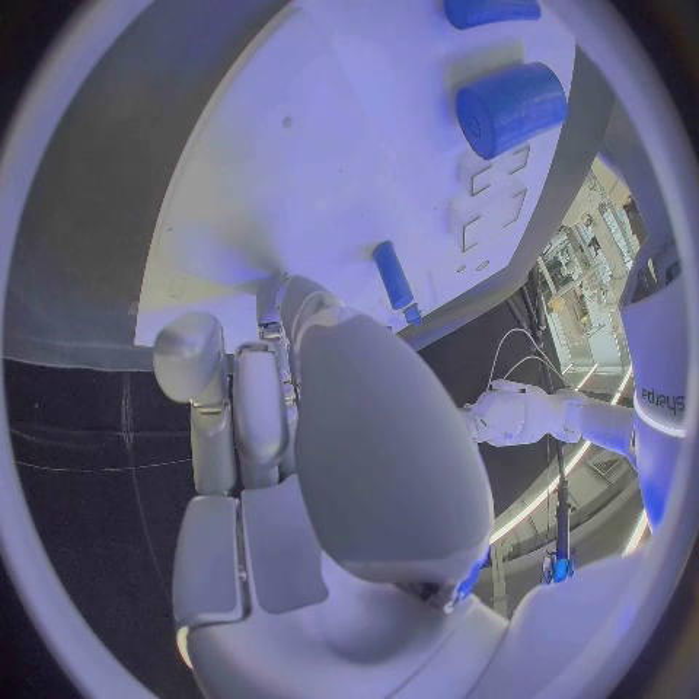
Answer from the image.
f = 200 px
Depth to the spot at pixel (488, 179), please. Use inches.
Roughly 4 in
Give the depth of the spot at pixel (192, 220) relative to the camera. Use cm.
Roughly 8 cm
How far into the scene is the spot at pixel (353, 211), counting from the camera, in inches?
Roughly 4 in
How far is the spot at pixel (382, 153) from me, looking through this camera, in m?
Roughly 0.08 m
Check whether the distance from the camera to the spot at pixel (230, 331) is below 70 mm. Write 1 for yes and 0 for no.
0
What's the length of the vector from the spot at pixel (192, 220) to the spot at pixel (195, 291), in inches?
Roughly 2 in
